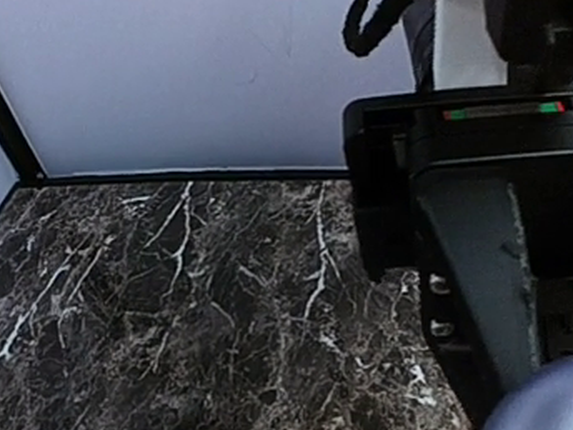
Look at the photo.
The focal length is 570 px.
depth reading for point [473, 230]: 112 mm
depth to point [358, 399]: 478 mm
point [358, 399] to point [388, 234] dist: 364 mm
